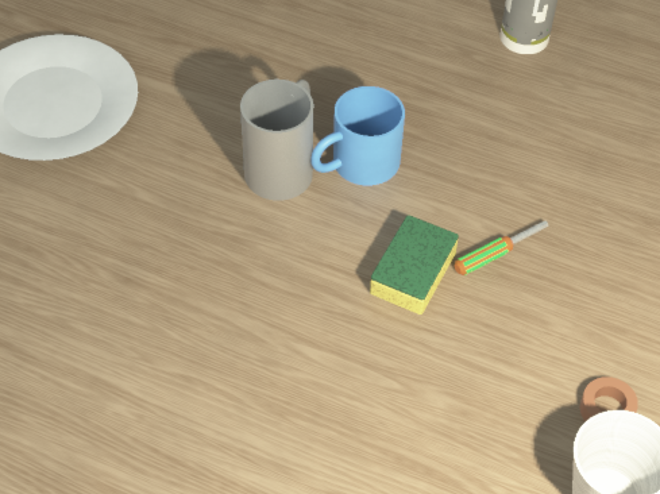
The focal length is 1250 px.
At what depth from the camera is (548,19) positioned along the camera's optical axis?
1495 mm

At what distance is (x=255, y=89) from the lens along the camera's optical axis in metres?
1.340

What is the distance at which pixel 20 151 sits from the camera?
140.5 centimetres

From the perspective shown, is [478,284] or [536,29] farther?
[536,29]

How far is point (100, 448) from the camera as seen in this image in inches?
47.23

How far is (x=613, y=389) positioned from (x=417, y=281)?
0.731ft

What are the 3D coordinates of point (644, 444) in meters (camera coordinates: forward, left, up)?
(1.148, -0.289, -0.182)

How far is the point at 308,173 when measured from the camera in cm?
138.1

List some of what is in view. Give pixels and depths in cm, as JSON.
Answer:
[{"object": "sponge", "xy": [413, 263], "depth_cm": 129.8}, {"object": "plate", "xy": [50, 97], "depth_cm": 146.8}, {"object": "mug", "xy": [277, 153], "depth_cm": 132.4}]

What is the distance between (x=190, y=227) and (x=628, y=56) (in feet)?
1.909

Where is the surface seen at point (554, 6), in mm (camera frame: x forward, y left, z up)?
(1484, -264, 284)

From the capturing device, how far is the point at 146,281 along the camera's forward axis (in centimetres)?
131.8

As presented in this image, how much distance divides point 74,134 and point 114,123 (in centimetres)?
4.6

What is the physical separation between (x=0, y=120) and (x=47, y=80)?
0.266 feet

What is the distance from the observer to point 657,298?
1317mm

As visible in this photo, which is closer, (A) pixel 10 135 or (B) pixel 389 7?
(A) pixel 10 135

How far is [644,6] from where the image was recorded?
158.7 cm
